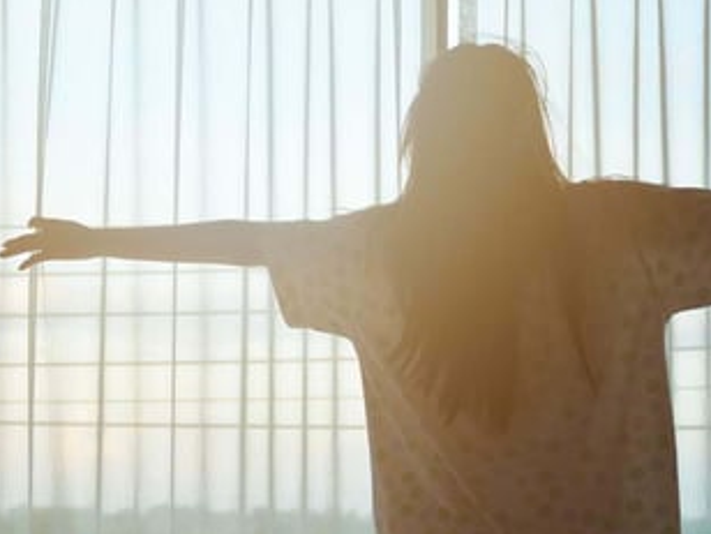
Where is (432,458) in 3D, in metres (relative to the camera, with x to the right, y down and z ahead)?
(0.11, 0.27, 2.23)

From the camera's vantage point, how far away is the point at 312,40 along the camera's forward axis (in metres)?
3.39

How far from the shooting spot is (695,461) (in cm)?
332

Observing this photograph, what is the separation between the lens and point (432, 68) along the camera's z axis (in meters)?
2.28

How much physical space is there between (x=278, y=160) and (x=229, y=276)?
10.7 inches

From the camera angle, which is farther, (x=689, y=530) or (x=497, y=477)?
(x=689, y=530)

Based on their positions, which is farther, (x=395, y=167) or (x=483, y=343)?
(x=395, y=167)

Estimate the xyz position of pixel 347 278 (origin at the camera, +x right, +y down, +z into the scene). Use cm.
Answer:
(-1, 2, 225)

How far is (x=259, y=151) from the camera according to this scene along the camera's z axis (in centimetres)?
336

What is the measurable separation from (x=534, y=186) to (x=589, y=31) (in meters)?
1.30

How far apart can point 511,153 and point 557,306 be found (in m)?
0.22

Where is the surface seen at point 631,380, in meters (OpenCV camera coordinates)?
(0.39, 0.16, 2.21)

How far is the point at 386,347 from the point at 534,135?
0.37 m

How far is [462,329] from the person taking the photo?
2094 millimetres

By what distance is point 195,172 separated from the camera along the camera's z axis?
11.0 ft

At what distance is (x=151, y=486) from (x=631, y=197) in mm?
1487

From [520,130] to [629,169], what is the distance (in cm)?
121

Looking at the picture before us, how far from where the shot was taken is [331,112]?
3344mm

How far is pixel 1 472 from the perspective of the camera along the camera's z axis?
10.9 feet

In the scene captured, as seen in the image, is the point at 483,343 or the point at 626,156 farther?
the point at 626,156

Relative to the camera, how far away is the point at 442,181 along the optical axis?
85.8 inches
